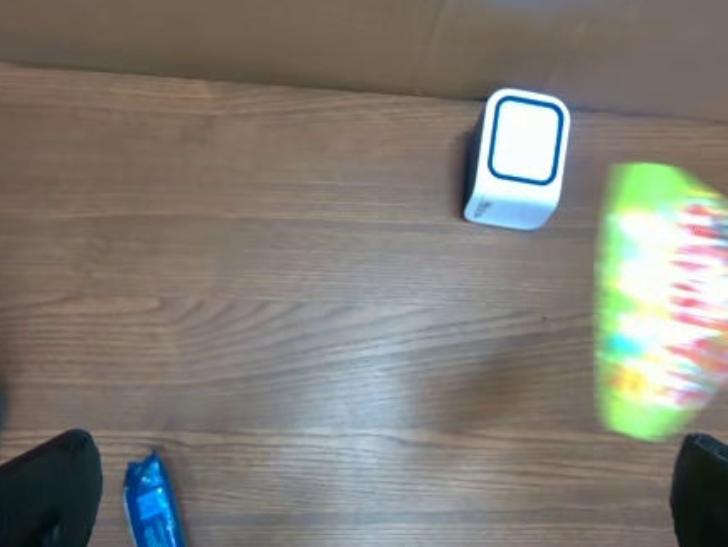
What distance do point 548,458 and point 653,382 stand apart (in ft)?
1.00

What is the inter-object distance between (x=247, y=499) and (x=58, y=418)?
18.3cm

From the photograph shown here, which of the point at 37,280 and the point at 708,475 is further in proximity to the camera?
the point at 37,280

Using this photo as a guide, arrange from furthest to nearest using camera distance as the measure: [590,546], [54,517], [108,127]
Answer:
1. [108,127]
2. [590,546]
3. [54,517]

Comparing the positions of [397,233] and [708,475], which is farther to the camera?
[397,233]

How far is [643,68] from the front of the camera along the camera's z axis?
23.34 inches

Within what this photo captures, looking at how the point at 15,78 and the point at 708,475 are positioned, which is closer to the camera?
the point at 708,475

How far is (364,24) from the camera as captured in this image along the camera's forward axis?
54.6 centimetres

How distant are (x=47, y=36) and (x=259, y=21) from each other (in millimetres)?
226

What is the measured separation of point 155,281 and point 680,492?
0.52 meters

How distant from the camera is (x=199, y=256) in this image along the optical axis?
1.805 feet

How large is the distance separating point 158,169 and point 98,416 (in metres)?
0.25

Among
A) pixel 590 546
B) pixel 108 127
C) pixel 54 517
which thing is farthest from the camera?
pixel 108 127

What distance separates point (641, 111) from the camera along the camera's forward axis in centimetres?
66.7

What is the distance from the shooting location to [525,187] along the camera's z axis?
0.54 meters

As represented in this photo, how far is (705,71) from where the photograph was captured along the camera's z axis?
0.59m

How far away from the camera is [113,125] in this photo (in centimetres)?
58.4

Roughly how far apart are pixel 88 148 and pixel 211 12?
0.19 metres

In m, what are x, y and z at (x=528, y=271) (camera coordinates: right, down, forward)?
(0.178, -0.002, 0.583)

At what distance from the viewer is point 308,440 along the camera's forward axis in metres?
0.51

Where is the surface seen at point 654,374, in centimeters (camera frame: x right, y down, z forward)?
(13.8, 4.8, 25.3)

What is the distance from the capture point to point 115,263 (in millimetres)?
539

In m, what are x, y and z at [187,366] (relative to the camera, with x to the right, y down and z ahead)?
(-0.165, 0.087, 0.517)
